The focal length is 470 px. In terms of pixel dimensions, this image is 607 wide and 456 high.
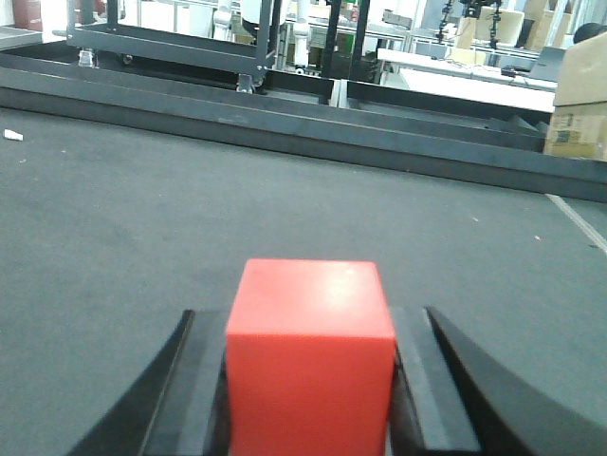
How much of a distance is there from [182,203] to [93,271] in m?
0.197

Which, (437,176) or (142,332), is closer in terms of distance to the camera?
(142,332)

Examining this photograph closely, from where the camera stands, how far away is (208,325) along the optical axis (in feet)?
0.331

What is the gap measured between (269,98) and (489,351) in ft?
2.635

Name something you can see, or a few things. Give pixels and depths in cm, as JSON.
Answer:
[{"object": "cardboard box", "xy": [580, 109], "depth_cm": 99.3}, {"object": "magnetic block", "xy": [311, 351], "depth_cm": 9.2}]

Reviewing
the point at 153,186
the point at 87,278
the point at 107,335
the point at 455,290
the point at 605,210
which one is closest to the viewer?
the point at 107,335

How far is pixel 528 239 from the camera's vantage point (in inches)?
29.63

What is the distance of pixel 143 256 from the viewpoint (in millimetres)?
564

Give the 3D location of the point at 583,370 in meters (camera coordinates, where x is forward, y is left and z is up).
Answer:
(0.495, -0.294, -0.167)

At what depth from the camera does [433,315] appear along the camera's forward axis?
4.19 inches

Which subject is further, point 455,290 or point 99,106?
point 99,106

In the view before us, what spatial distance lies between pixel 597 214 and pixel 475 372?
0.963 m

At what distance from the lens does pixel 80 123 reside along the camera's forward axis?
0.929 meters

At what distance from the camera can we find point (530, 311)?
57.7cm

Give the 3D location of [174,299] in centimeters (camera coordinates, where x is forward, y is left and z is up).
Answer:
(50.3, 13.8, -9.4)

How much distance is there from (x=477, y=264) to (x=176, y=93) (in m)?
0.823

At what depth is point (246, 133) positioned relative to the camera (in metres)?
0.940

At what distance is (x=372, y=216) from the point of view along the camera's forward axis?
74.8cm
